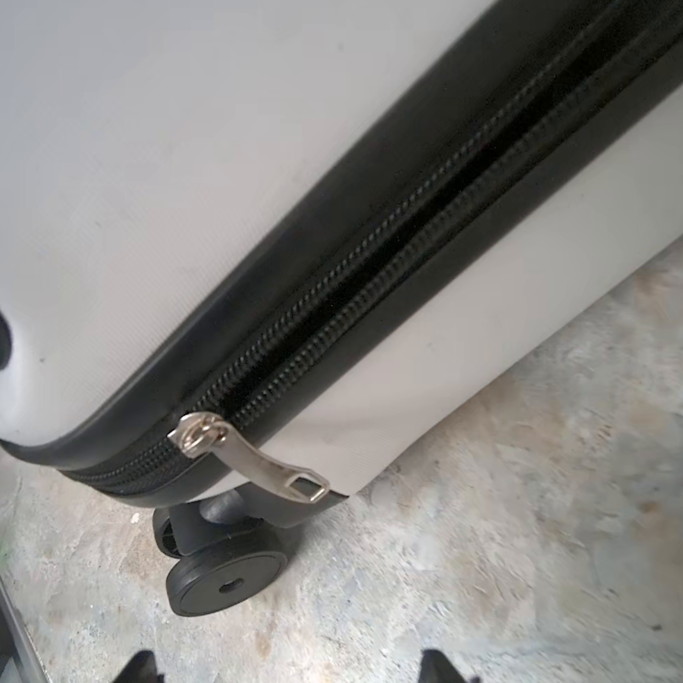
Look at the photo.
Teleop here — fingers closer to the zipper seen at (521, 132) or the suitcase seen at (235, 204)? -> Pretty sure it's the suitcase.
Are the gripper and the caster wheel seen at (216, 577) aligned to within 1.4 inches? Reply YES or NO. -> NO
How far is the caster wheel seen at (216, 577) beyond where the jaws currently end, along the gripper axis, in inches? -> 3.5 inches forward.
